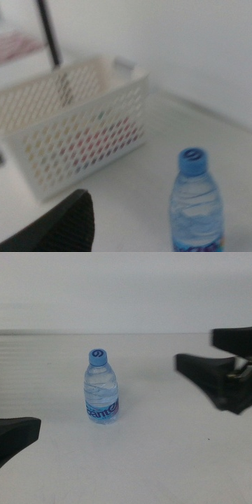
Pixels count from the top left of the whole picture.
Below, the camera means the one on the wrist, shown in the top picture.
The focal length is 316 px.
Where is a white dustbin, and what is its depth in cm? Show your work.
Pixel: (68, 120)
Edges: (9, 151), (145, 72)
Size in pixels = √((145 − 9)² + (151 − 72)²) = 157 px
Physical size ≈ 26.4 cm
Depth = focal length × physical size ÷ size in pixels = 316 × 26.4 ÷ 157 = 53.1 cm
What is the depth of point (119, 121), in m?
0.566
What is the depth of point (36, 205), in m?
0.537
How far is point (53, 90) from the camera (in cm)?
63.9
